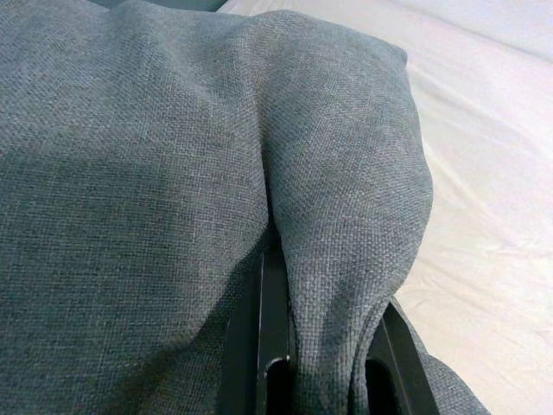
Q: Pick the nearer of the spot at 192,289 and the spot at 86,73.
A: spot at 192,289
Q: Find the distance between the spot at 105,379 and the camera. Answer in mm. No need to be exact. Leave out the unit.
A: 77
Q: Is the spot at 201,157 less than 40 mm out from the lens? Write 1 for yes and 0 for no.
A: 0
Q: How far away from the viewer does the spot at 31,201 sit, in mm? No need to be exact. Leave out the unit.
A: 85
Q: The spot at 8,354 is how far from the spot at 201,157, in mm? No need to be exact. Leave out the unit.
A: 64
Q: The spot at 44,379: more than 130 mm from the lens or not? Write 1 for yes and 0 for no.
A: 0
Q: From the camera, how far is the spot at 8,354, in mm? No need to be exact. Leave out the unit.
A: 77
